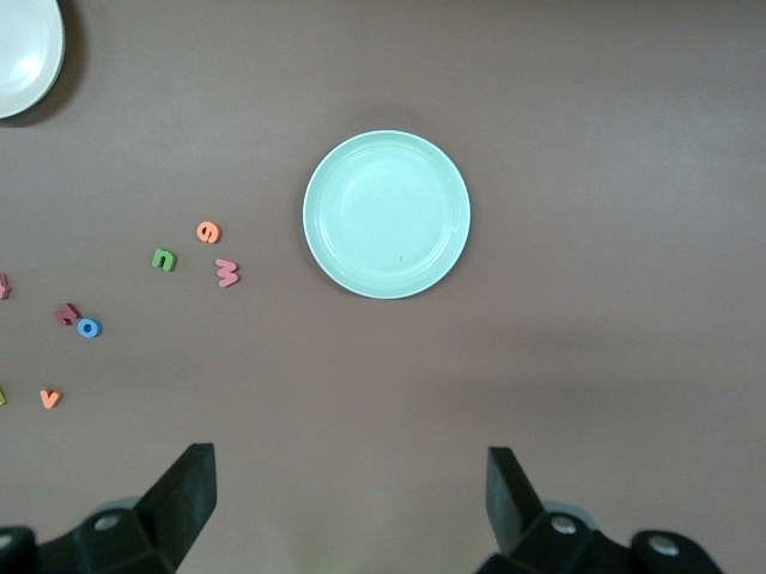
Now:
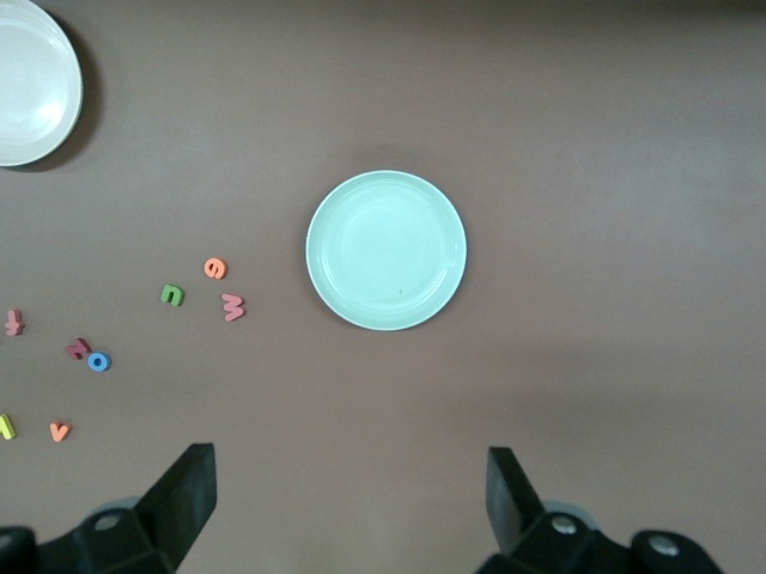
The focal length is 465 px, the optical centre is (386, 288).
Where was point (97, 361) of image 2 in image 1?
[87, 327]
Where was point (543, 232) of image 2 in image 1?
[551, 199]
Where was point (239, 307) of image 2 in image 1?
[234, 273]
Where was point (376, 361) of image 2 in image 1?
[375, 330]
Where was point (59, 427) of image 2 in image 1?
[49, 394]
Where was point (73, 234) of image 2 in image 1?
[59, 195]
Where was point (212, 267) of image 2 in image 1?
[205, 230]
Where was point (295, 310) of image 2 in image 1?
[291, 276]
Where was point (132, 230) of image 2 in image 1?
[121, 191]
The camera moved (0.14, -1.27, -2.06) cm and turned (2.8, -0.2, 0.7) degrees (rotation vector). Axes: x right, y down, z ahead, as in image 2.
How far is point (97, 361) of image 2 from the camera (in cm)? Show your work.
Same point in image 1: (87, 327)
Lens distortion: small
Corrected for the turn = (87, 327) rotated by (-2.8, 0.2, -0.7) degrees = (88, 354)
Shift in x = 88 - 97 = -9 px, too small to triangulate
Depth: about 61.1 cm
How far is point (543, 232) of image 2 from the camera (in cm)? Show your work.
Same point in image 1: (551, 199)
Lens distortion: small
Corrected for the turn = (551, 199) rotated by (-2.8, 0.2, -0.7) degrees = (551, 220)
Shift in y = 220 - 232 = -12 px
Pixels from centre = 220 - 288 = -68 px
Depth = (focal length * move down - pixels from centre * move ahead) / shift = (465 * (-1.27) - (-68) * (-2.06)) / (-12) = (-590.55 - 140.08) / (-12) = -730.63 / (-12) = 60.9 cm
